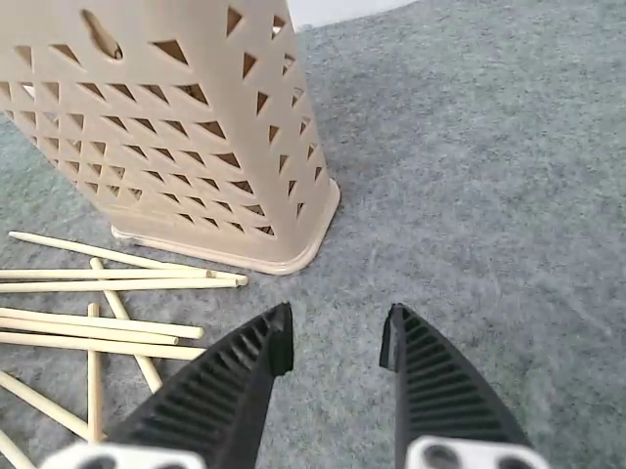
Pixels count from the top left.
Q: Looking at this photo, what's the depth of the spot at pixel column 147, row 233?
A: Close to 259 mm.
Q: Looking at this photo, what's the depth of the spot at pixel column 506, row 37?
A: Close to 317 mm.
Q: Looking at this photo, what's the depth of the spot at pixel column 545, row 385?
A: Close to 172 mm.
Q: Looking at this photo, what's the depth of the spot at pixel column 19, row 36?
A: Close to 159 mm.
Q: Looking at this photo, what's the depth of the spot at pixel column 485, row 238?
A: Close to 218 mm.
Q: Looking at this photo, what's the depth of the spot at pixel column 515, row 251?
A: Close to 210 mm.
